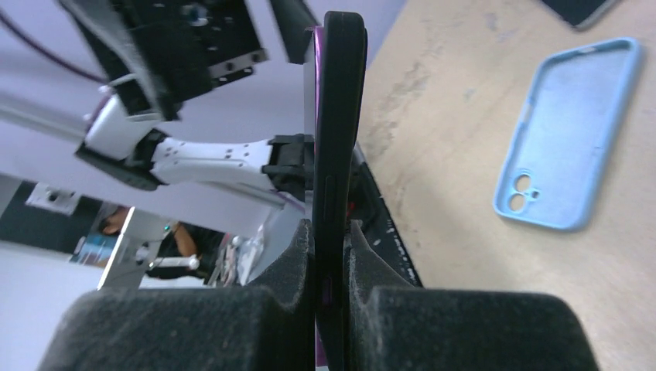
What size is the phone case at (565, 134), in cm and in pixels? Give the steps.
Physical size: about 15.2 cm
Edges: (535, 224), (596, 43)
Size in pixels = sqrt((596 - 535)^2 + (224 - 43)^2) = 191 px
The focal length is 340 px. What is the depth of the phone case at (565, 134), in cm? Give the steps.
Distance = focal length * physical size / size in pixels = 340 * 15.2 / 191 = 27.1 cm
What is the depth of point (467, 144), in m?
0.370
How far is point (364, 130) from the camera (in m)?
0.615
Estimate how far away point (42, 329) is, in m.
2.317
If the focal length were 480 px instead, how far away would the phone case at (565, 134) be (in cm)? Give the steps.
Distance = focal length * physical size / size in pixels = 480 * 15.2 / 191 = 38.2 cm
